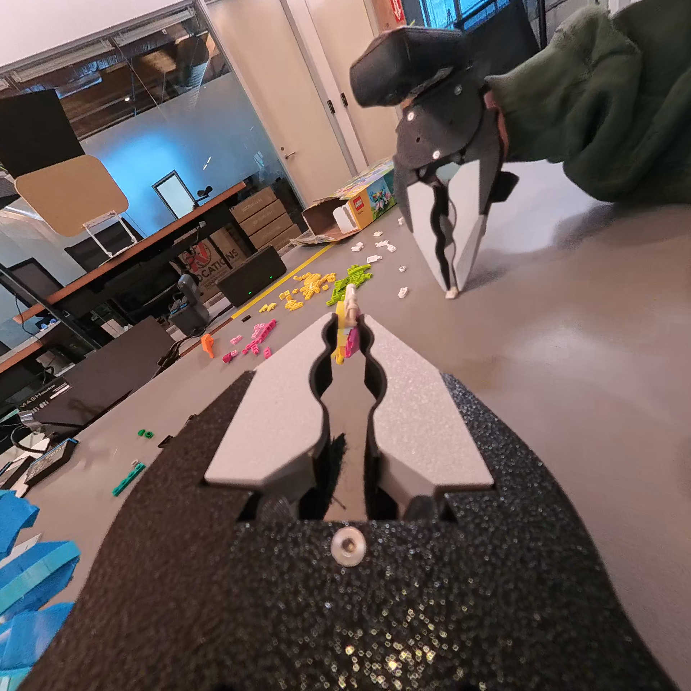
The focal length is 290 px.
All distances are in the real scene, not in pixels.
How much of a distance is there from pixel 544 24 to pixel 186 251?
3963mm

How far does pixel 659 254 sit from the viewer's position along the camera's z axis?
198mm

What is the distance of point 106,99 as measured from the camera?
2.847 metres

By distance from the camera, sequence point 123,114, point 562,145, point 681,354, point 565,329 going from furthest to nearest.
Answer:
point 123,114 → point 562,145 → point 565,329 → point 681,354

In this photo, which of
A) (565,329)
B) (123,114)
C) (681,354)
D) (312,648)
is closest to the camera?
(312,648)

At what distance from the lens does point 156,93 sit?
3.001m

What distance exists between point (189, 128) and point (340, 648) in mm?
4364

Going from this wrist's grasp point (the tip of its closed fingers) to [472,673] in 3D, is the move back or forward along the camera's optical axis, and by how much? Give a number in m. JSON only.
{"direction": "back", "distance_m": 0.114}

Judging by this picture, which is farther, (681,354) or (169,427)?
(169,427)

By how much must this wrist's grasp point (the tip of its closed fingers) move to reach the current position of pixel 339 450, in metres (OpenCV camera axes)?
(-0.004, 0.086, 0.045)

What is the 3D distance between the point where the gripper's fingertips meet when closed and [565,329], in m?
0.146

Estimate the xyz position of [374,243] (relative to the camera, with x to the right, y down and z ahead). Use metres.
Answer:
(0.047, -0.166, 0.473)

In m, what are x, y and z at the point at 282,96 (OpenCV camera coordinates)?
(-0.775, -3.054, 3.557)

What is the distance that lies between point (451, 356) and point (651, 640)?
5.97 inches

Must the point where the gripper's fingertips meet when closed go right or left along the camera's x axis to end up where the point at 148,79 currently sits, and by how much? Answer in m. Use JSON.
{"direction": "left", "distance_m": 2.002}

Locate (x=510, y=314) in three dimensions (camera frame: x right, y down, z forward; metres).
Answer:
(0.125, -0.024, 0.220)

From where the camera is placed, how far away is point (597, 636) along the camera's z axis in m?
0.043

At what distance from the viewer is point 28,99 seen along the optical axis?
102.3 centimetres

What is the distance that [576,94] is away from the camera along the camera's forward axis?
21.8cm

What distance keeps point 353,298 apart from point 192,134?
4245 millimetres

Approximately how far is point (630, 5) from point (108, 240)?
8.949ft

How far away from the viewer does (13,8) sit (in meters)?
2.307

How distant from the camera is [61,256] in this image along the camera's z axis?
2.848 metres

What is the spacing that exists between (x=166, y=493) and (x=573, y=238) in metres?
0.329

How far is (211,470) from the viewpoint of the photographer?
0.215ft

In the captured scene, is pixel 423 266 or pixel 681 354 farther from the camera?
pixel 423 266

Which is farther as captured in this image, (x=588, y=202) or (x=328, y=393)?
(x=588, y=202)
